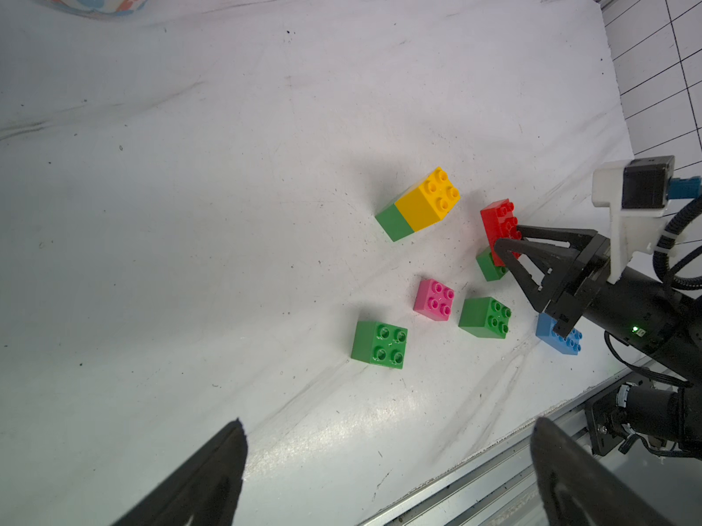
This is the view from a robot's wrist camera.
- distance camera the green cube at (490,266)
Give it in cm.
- 33.7 centimeters.
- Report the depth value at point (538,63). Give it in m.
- 0.468 meters.
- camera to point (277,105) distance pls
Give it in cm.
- 27.2 centimeters.
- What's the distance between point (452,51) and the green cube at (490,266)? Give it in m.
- 0.274 meters.
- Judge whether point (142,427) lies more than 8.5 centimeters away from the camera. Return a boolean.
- True
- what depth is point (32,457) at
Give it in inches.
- 7.2 inches.
